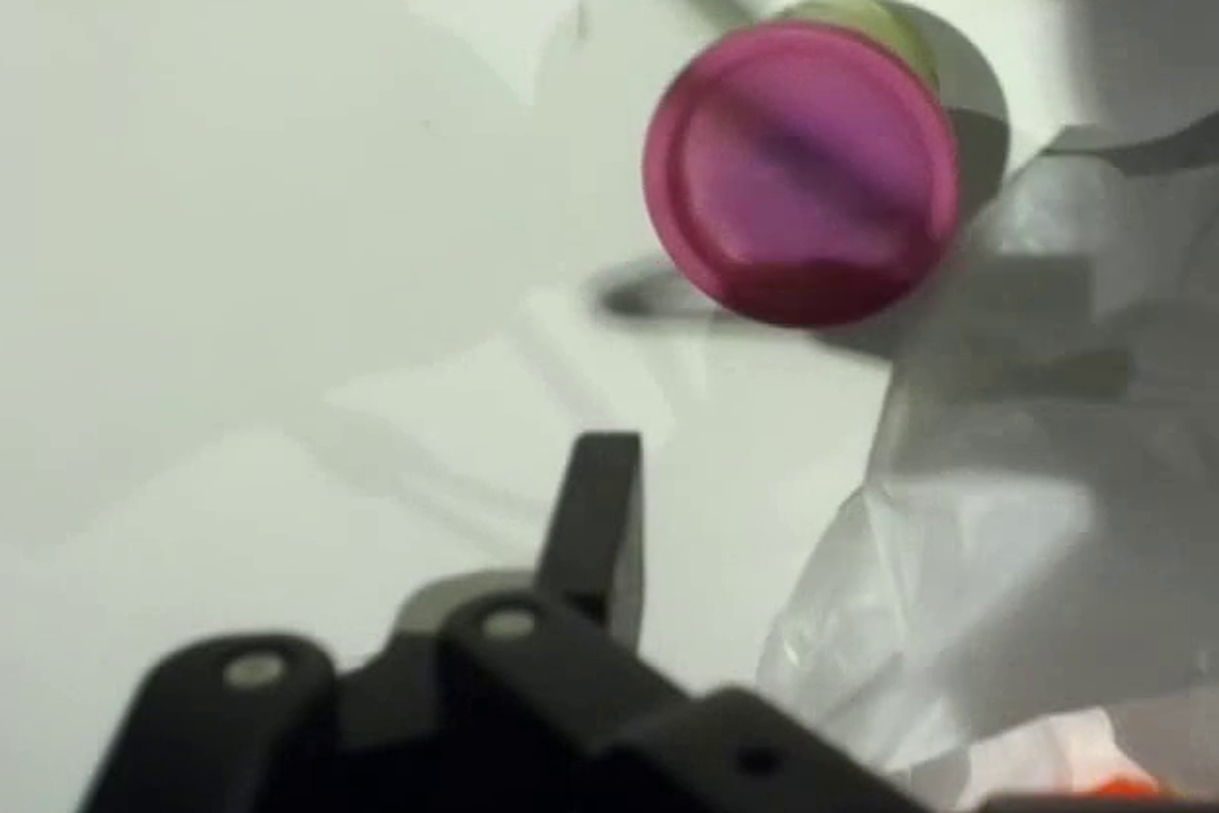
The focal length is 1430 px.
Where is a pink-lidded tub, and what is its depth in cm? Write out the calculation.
Location: (800, 172)
Opposite edges: (650, 217), (950, 124)
Size in the image = √((950 - 650)² + (217 - 124)²) = 314 px
Physical size ≈ 5.1 cm
Distance from the camera = focal length × physical size / size in the image = 1430 × 5.1 / 314 = 23.2 cm
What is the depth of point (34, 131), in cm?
31.5
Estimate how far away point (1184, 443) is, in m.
0.24
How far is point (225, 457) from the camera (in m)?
0.34
